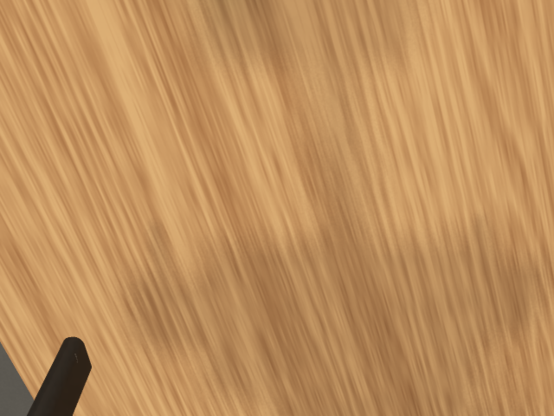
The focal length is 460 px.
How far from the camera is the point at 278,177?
13.7 centimetres

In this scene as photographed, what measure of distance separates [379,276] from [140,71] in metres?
0.095

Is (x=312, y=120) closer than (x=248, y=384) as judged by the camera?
Yes

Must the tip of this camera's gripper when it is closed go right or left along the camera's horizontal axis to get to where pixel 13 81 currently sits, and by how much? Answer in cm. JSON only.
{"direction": "left", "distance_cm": 8.2}

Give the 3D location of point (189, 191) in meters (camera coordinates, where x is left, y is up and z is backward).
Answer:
(0.026, 0.005, -0.137)

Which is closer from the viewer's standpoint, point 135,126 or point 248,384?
point 135,126

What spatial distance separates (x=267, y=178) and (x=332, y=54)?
0.040 m

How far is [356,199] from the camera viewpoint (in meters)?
0.141

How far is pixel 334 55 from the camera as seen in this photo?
0.129 metres

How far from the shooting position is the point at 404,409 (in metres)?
0.163

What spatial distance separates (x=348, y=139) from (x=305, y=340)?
0.222 feet

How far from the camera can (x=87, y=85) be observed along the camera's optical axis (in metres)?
0.127

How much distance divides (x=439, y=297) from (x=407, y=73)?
0.073 meters

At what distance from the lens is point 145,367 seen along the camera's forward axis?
0.497ft

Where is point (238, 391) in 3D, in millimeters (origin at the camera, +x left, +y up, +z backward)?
(13, -62, -156)

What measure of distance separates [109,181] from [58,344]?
0.188 ft

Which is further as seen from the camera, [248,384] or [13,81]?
[248,384]

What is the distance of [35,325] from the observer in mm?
145

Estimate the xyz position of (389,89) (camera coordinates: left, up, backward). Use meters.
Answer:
(-0.032, 0.034, -0.132)

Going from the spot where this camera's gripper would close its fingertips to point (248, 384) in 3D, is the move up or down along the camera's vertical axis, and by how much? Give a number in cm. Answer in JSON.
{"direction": "down", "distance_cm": 3.1}

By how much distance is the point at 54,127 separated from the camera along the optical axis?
0.129m

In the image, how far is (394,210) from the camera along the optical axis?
142mm

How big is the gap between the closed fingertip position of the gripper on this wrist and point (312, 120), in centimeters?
6.9

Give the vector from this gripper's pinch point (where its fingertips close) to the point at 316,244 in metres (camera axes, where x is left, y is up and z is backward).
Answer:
(-0.002, 0.017, -0.053)

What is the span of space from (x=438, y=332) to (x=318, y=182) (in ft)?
0.220
